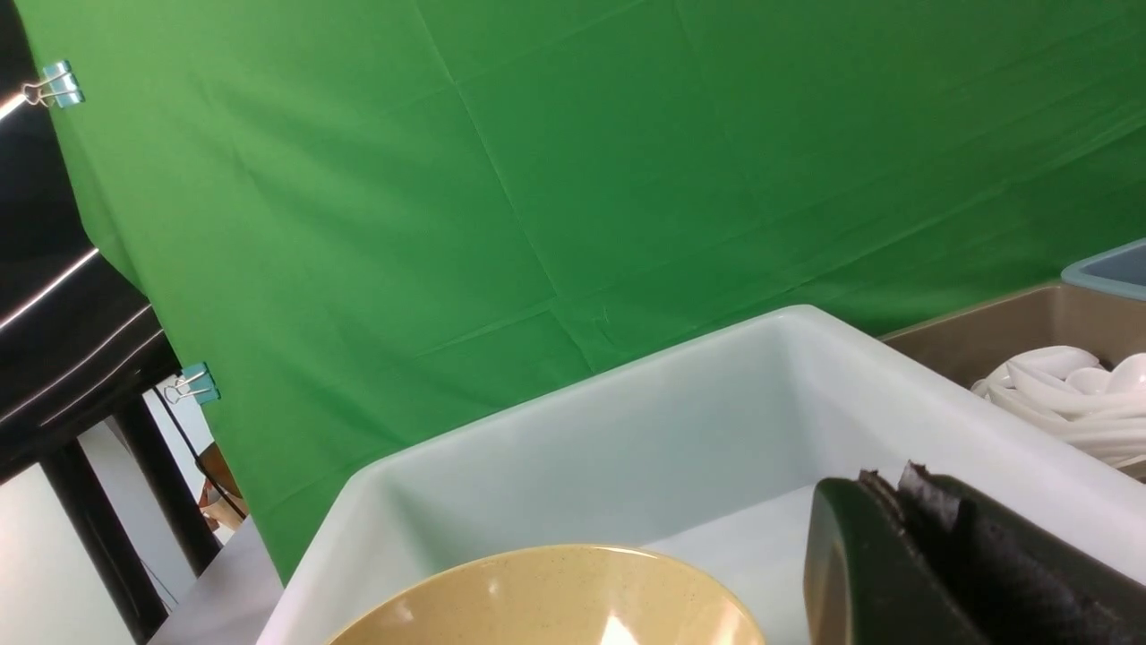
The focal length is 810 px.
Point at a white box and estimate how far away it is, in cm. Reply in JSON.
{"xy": [670, 458], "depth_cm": 67.0}
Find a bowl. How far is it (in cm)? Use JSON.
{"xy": [570, 594], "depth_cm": 45.2}
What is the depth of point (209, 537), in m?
1.328
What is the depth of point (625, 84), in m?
0.659
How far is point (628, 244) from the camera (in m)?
0.689
